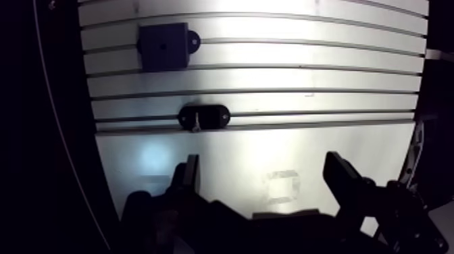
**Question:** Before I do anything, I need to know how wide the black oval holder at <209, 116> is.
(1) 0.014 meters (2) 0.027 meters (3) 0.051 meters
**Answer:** 3

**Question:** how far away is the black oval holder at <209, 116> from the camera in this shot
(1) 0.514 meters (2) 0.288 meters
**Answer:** 1

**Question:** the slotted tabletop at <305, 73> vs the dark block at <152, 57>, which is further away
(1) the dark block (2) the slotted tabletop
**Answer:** 2

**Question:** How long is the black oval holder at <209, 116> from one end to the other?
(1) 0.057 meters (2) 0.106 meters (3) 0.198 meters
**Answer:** 2

